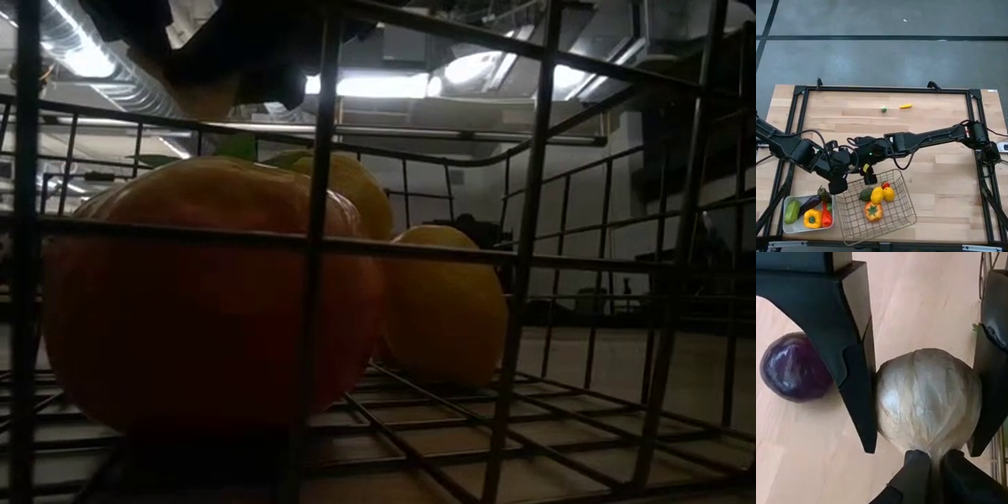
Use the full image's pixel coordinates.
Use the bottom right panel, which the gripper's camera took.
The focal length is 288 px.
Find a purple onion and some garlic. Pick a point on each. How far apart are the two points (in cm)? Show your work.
Purple onion: pixel (793, 365), depth ≈ 24.3 cm
Garlic: pixel (927, 400), depth ≈ 10.3 cm
Difference in the image plane ≈ 11.1 cm
Depth difference = 24.3 - 10.3 = 14.0 cm
Total distance = √(difference in the image plane² + depth difference²) = √(11.1² + 14.0²) = 17.9 cm
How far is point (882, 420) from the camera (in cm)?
11.1
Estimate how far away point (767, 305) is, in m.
0.303
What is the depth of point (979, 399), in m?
0.109
